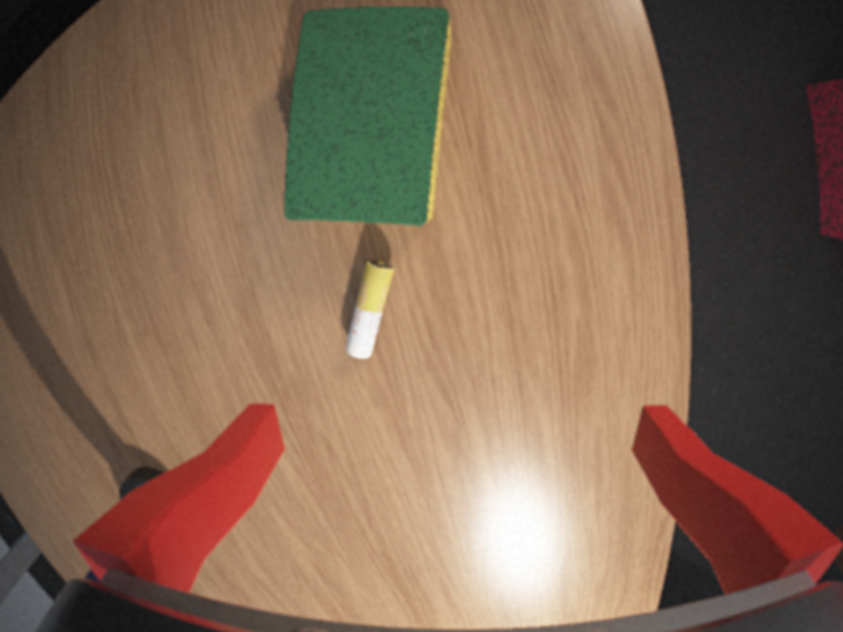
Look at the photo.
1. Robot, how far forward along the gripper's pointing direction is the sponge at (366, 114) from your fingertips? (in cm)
9.0 cm.
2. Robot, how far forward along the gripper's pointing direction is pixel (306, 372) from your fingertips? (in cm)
12.7 cm.
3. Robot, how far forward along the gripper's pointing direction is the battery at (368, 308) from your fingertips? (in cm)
11.3 cm.
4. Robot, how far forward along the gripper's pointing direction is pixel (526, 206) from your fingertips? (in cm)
12.8 cm.
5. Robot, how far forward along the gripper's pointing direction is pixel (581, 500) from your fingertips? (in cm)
12.4 cm.
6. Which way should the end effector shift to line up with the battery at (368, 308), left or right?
Left.
